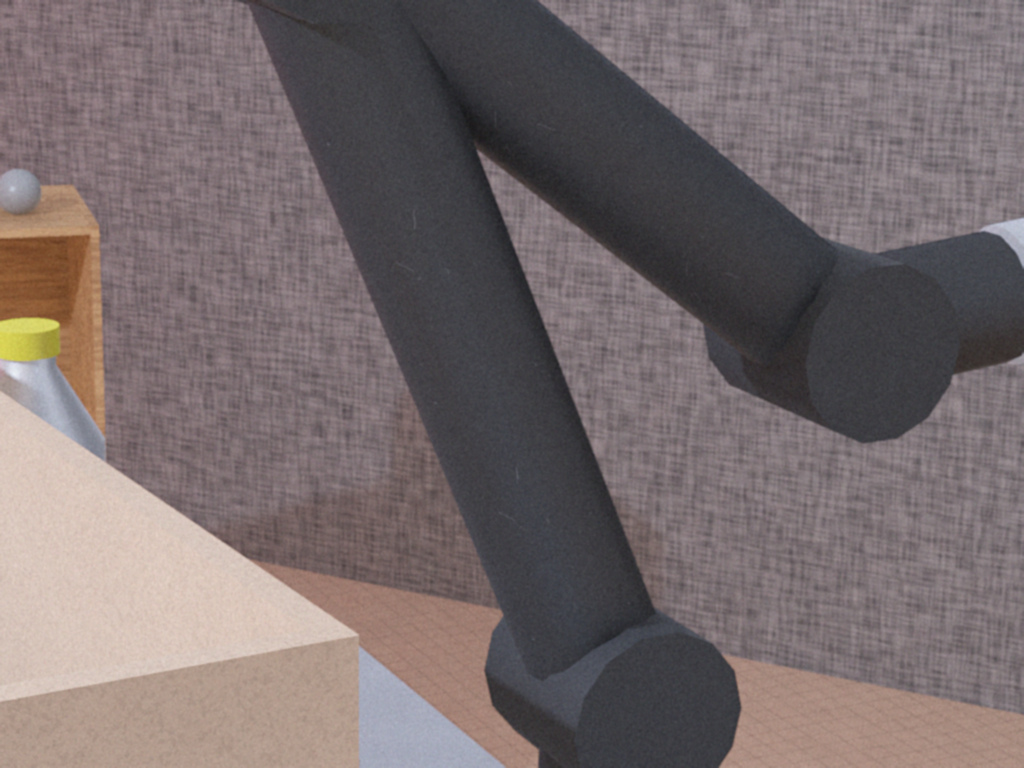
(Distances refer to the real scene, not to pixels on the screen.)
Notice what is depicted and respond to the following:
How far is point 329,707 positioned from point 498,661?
0.22 m

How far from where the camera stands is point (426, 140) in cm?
75.3

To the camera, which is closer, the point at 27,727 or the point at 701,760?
the point at 27,727

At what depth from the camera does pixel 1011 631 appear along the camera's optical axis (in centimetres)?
360.1

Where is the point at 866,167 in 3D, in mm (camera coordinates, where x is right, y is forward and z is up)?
(509, 3556, 311)

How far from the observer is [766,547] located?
148.31 inches

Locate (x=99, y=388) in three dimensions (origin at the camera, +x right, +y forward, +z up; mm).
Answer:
(-384, 2309, -4)

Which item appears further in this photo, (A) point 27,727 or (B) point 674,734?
(B) point 674,734

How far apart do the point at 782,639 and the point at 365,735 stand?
2.69 m

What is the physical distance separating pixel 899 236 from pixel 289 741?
298.8 cm

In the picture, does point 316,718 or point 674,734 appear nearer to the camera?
point 316,718

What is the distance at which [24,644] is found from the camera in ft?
2.83

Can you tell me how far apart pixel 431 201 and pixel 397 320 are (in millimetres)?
43

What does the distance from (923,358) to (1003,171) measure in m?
2.67

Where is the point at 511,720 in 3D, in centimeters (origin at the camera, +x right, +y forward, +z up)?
(0.0, 86.7, -11.8)

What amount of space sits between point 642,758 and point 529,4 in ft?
0.83

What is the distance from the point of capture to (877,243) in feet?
11.72

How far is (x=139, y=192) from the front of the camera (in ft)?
13.80

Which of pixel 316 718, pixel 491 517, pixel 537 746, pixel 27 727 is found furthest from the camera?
pixel 537 746

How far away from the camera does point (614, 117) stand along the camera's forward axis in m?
0.79

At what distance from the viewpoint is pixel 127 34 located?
4147 millimetres

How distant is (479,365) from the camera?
78.1cm

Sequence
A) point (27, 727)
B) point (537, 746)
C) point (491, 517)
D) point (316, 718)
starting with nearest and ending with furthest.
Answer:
point (27, 727) < point (316, 718) < point (491, 517) < point (537, 746)
